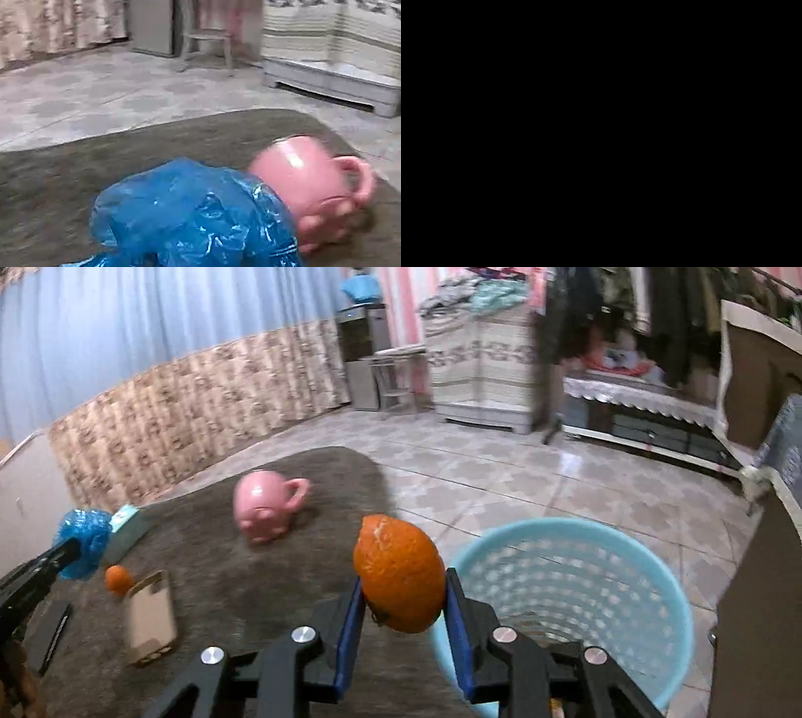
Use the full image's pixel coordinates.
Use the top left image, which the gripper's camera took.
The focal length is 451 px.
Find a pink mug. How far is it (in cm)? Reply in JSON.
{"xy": [311, 196], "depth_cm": 31.0}
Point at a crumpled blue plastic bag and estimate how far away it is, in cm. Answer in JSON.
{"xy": [194, 246], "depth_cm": 11.2}
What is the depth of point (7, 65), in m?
2.498
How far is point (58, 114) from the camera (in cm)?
191.9
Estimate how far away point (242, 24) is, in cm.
259.0
